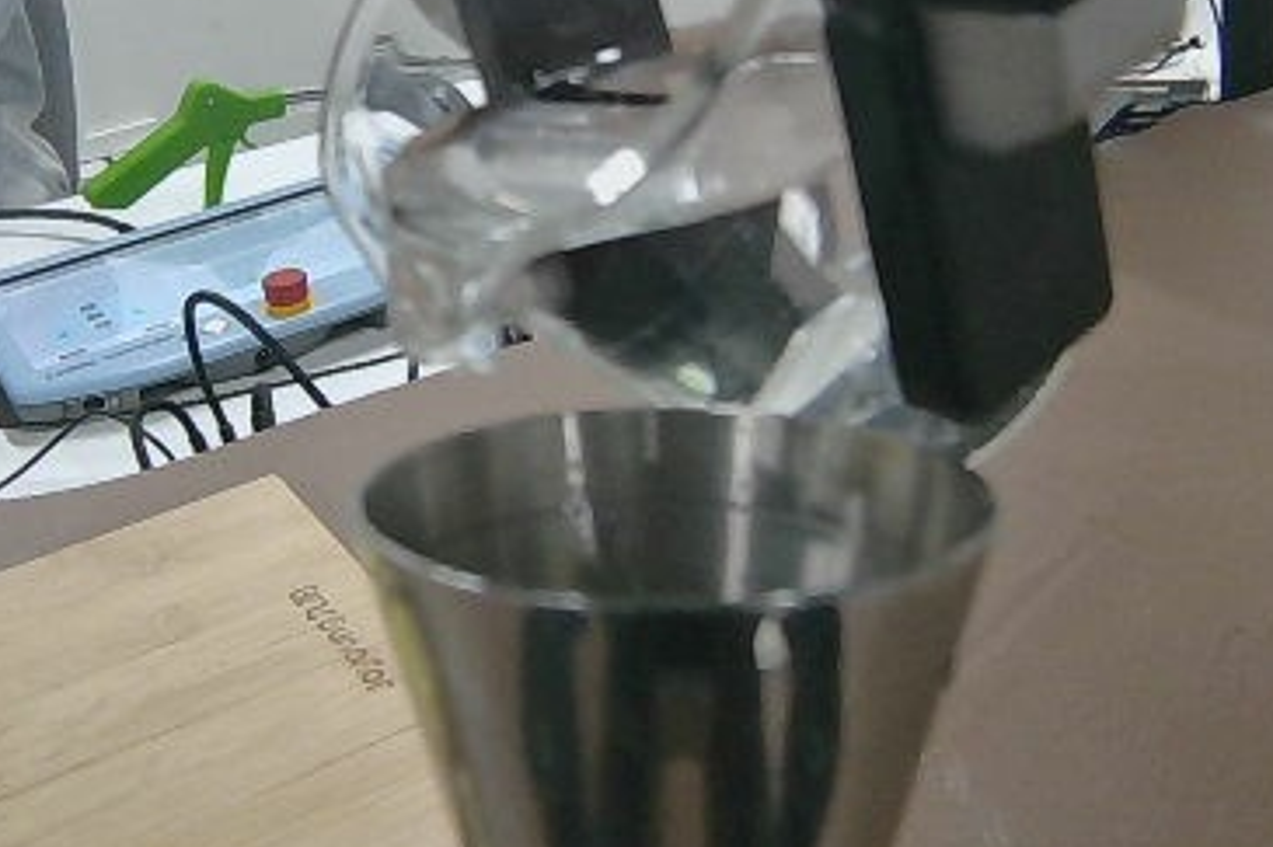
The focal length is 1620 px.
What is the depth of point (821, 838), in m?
0.108
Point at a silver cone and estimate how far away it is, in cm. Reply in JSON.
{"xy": [671, 622], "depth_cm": 10.0}
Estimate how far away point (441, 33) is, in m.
0.156
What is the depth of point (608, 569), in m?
0.141
